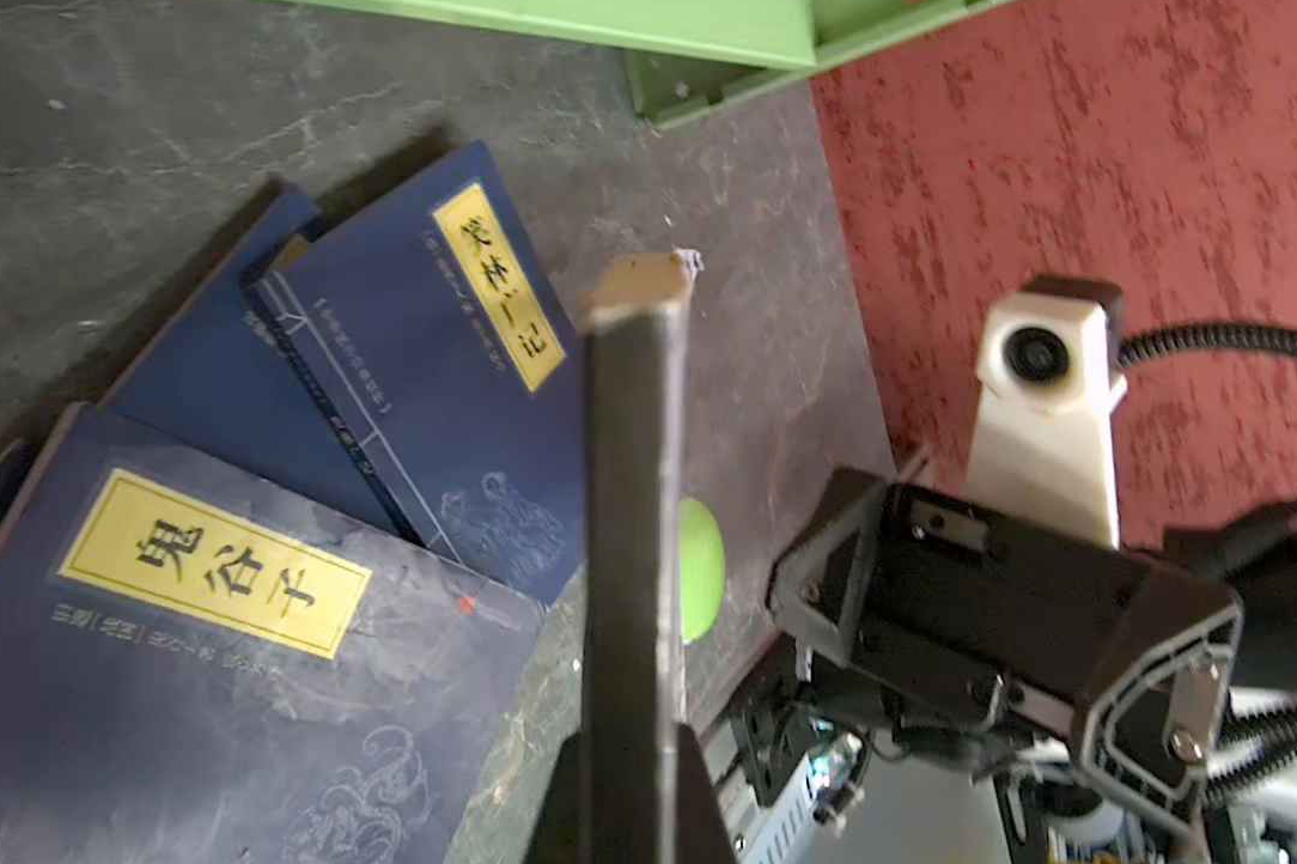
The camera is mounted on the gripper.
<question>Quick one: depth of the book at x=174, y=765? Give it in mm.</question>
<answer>245 millimetres</answer>
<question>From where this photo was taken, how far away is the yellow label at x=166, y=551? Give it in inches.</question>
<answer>9.7 inches</answer>
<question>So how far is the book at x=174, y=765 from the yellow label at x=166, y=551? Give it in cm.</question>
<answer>6.1 centimetres</answer>
